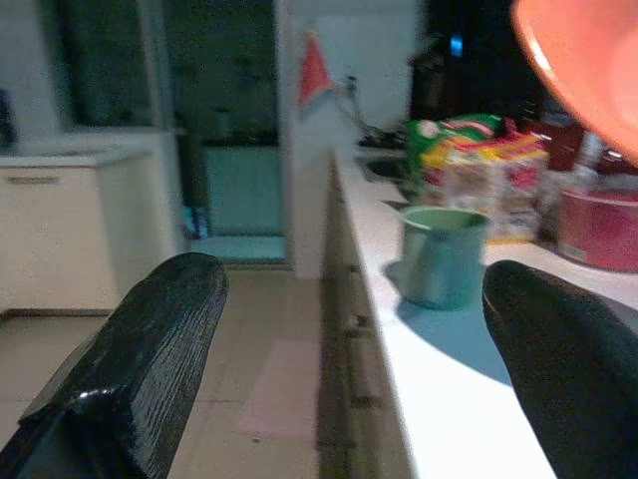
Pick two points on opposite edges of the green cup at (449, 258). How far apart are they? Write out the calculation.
True span ≈ 7.0 cm
Edge pixels: (402, 255), (480, 261)
Span in pixels = sqrt((480 - 402)^2 + (261 - 255)^2) = 78 px
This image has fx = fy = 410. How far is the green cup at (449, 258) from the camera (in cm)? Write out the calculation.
Distance = focal length * true span / span in pixels = 410 * 7.0 / 78 = 36.8 cm
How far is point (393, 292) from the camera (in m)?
0.42
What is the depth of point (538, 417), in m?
0.08
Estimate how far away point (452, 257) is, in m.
0.36
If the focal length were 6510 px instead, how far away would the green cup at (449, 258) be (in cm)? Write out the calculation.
Distance = focal length * true span / span in pixels = 6510 * 7.0 / 78 = 584.2 cm
